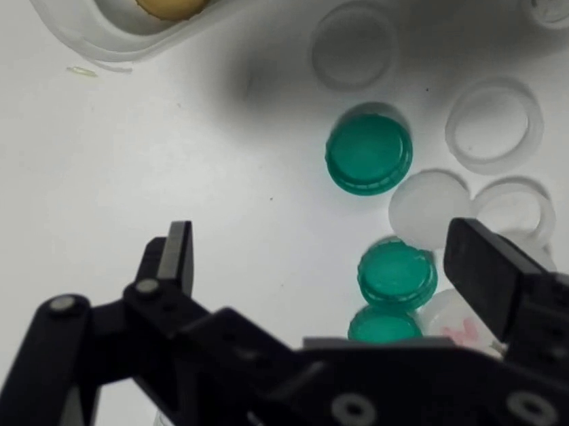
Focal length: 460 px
Before I do anything, I need to know how wide the green lid at (370, 141) is. Report lengths in centimetres. Just the number.
4.1
Quick one: depth of the green cap at (379, 326)? Report lengths in centimetres. Just the number.
26.1
